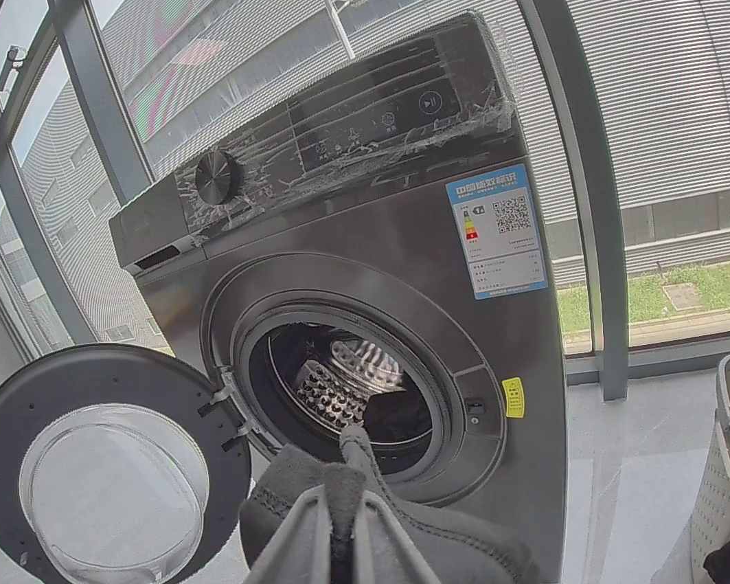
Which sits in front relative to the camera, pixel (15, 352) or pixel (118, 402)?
pixel (118, 402)
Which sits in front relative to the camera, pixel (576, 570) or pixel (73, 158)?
pixel (576, 570)
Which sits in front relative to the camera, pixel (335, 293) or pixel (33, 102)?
pixel (335, 293)
